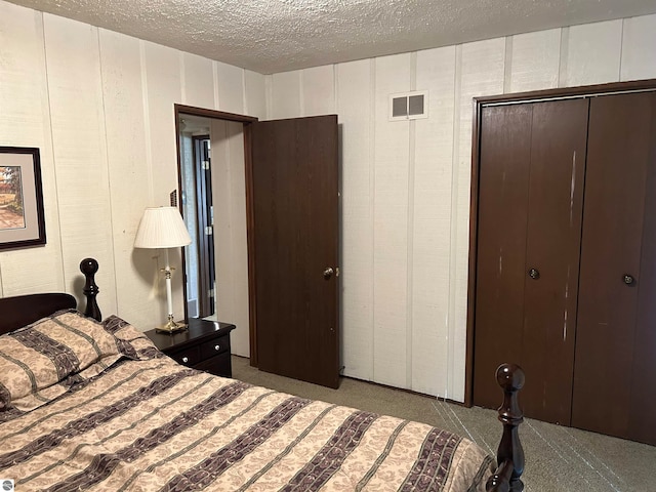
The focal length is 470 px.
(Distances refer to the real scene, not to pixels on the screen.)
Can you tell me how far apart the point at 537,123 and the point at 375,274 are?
4.90 ft

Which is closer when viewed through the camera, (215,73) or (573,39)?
(573,39)

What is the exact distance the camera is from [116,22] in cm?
253

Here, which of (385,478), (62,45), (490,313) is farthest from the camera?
(490,313)

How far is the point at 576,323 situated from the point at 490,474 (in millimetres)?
1639

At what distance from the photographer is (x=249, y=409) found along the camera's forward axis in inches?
72.6

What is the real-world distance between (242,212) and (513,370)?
119 inches

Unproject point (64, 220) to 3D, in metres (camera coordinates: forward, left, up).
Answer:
(2.49, 1.41, 0.13)

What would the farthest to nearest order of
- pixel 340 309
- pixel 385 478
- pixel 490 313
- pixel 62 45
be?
pixel 340 309 > pixel 490 313 > pixel 62 45 > pixel 385 478

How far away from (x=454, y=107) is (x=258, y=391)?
2.21 metres

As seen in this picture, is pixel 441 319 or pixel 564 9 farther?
pixel 441 319

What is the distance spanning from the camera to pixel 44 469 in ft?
4.75

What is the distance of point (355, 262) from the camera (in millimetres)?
3621

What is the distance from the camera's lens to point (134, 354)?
7.67 feet

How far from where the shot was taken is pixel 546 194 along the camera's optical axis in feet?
9.46

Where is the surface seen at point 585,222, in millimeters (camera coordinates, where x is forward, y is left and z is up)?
(2793, -1542, 138)

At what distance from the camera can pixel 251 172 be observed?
383 centimetres

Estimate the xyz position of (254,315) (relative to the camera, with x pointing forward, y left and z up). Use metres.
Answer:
(4.01, 0.63, -0.59)

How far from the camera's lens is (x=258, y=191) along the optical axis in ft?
12.4

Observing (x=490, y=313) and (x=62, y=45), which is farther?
(x=490, y=313)

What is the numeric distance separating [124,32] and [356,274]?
7.28 feet

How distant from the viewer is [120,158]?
276 cm

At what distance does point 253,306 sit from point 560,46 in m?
2.92
